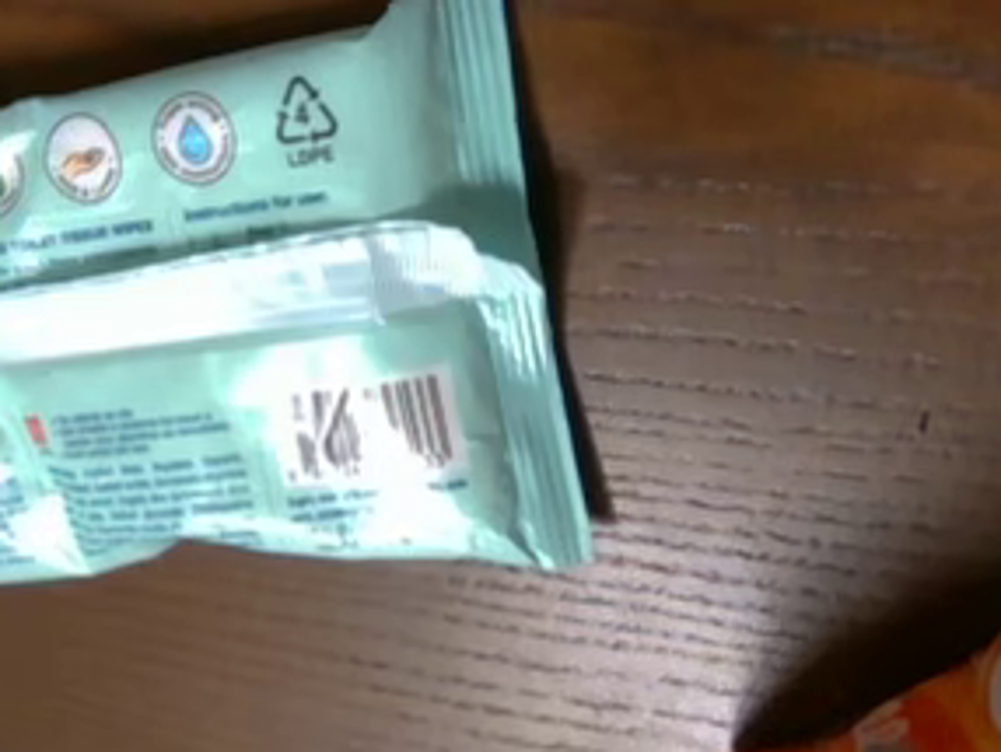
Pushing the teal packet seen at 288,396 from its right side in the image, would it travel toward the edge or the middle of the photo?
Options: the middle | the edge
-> the edge
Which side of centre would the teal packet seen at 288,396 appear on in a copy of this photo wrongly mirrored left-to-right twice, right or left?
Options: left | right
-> left
